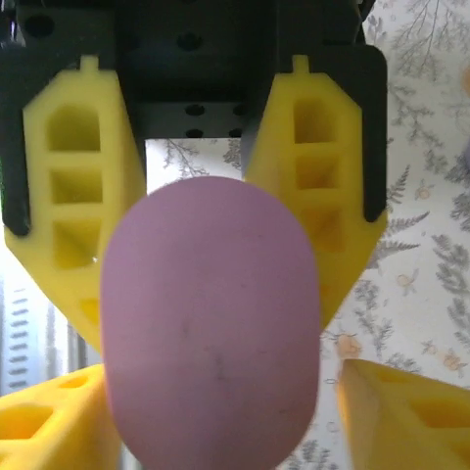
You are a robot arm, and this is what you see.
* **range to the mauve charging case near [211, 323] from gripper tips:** 0.035 m
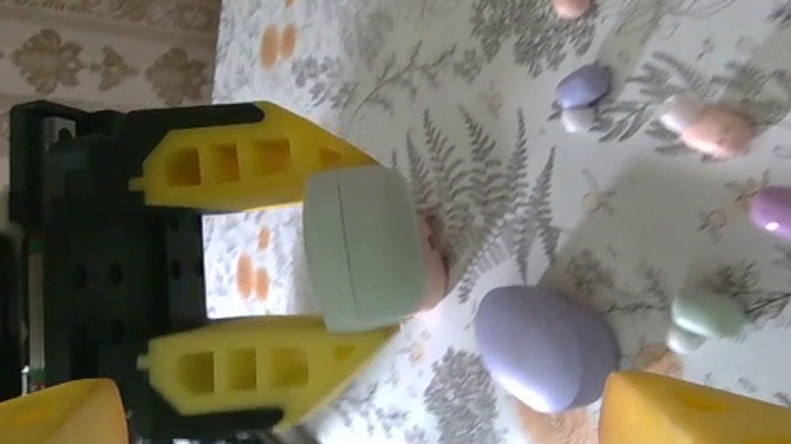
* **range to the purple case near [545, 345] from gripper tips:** 0.170 m
